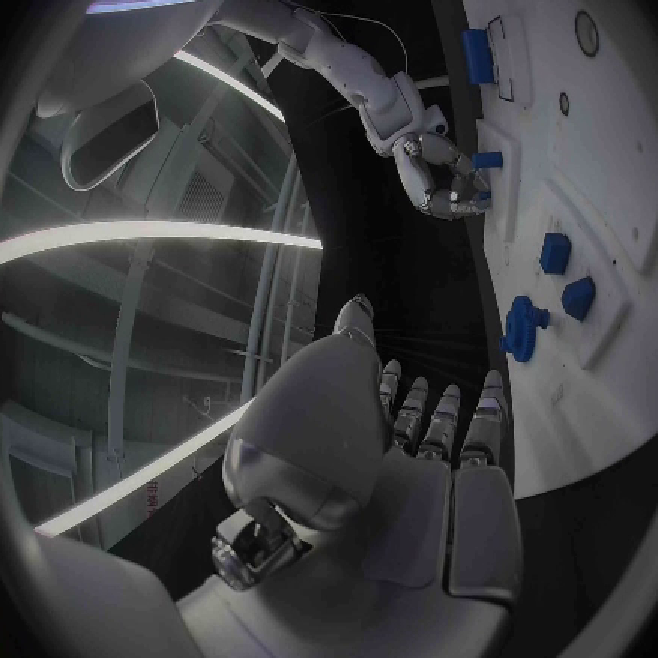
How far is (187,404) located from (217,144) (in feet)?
8.663

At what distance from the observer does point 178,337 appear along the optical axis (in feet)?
6.140

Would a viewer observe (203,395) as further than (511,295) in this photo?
Yes

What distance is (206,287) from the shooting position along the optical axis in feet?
6.717

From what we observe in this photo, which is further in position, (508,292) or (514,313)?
(508,292)

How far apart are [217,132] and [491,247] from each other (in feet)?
10.463

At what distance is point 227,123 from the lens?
2101 millimetres

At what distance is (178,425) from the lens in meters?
1.961

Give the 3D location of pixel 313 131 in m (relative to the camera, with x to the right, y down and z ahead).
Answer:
(-0.127, -1.097, 1.177)

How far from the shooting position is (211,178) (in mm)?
2124

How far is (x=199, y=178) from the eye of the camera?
200.2cm

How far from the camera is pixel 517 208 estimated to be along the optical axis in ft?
0.434

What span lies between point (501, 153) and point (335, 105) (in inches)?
51.07

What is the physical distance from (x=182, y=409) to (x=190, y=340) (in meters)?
0.674

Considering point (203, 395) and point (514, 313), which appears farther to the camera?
point (203, 395)

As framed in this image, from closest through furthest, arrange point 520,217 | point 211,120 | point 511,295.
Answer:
point 520,217
point 511,295
point 211,120

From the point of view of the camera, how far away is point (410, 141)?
0.204 meters

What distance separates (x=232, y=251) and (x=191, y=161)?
1104 mm

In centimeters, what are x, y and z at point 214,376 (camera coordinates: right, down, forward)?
(-137.0, 45.6, 223.1)

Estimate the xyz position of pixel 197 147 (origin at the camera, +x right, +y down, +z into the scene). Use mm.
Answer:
(-1682, -1779, 1890)

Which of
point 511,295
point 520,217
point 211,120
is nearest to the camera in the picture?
point 520,217

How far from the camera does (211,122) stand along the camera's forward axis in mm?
1917

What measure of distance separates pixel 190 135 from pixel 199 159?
0.288 meters
